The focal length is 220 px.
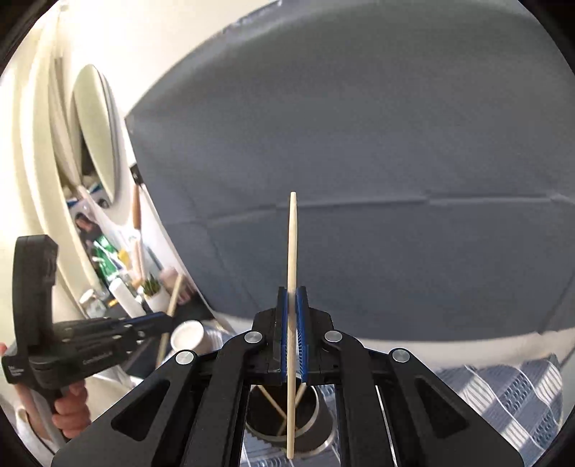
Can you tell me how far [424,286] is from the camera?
0.290m

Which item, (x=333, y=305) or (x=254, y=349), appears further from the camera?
(x=333, y=305)

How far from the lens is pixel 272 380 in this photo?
6.6cm

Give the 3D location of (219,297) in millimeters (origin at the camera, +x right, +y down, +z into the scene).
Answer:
(-190, 164, 587)

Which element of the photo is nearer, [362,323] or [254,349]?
[254,349]

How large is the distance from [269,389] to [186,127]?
43.6 centimetres

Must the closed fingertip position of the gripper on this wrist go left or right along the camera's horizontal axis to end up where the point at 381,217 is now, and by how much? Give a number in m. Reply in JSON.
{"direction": "right", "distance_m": 0.121}

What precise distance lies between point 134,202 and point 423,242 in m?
0.641

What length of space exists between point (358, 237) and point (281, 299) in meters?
0.218

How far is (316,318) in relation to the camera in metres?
0.096

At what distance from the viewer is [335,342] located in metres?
0.075

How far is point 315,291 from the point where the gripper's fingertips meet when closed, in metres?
0.279

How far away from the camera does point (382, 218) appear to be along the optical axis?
0.267 meters

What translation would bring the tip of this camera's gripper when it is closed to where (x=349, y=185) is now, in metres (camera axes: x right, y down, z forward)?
(0.078, -0.104, 0.137)

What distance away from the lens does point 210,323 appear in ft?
2.120

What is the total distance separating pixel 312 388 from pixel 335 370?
21.0cm

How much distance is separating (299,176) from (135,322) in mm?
259

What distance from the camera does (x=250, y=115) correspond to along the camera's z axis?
272mm

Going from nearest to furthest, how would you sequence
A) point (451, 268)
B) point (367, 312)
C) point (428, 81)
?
1. point (428, 81)
2. point (451, 268)
3. point (367, 312)

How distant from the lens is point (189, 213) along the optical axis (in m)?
0.442

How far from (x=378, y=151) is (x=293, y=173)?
0.119 meters

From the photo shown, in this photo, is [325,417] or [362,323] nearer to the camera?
[325,417]

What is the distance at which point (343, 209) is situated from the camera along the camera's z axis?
0.939 feet

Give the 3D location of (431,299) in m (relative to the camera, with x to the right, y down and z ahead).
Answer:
(0.235, 0.098, 0.295)

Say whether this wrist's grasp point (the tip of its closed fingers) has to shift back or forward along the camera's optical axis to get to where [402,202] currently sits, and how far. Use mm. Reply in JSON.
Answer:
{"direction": "forward", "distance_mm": 115}

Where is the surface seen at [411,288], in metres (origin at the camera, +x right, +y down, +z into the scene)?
(0.196, 0.076, 0.302)

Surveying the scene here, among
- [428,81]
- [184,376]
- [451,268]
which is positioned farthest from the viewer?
[451,268]
